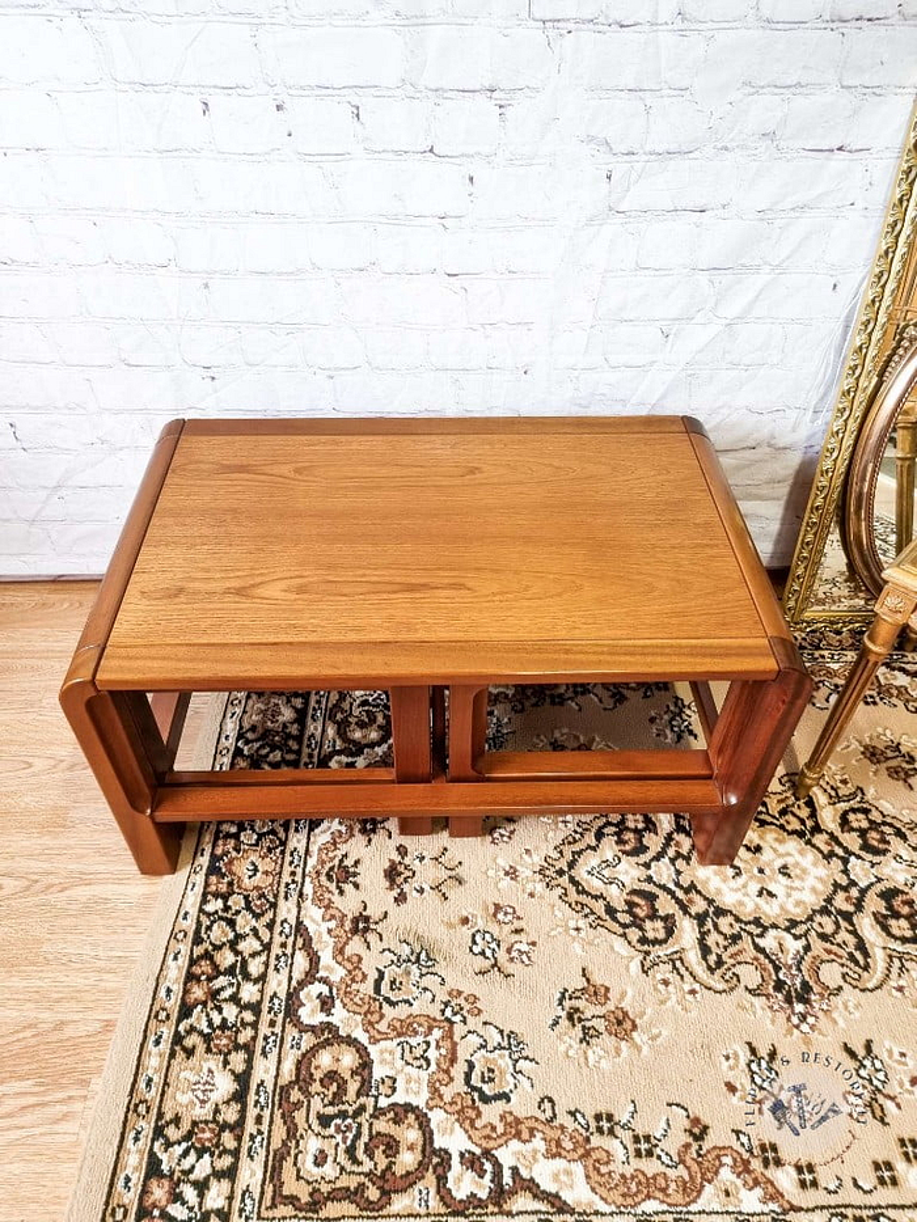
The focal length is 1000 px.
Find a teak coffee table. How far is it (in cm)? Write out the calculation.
Position in the image: (434, 616)
Edges: (88, 621), (780, 616)
Apparent size = √((780 - 88)² + (621 - 616)²) = 692 px
Real size ≈ 80.1 cm
Depth = focal length × real size / apparent size = 1000 × 80.1 / 692 = 115.8 cm
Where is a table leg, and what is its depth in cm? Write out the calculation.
Position in the image: (751, 751)
Edges: (706, 863), (790, 643)
Apparent size = √((790 - 706)² + (863 - 643)²) = 235 px
Real size ≈ 27.0 cm
Depth = focal length × real size / apparent size = 1000 × 27.0 / 235 = 114.9 cm
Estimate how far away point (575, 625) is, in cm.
106.2
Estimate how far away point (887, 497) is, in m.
1.42
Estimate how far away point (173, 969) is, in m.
1.18
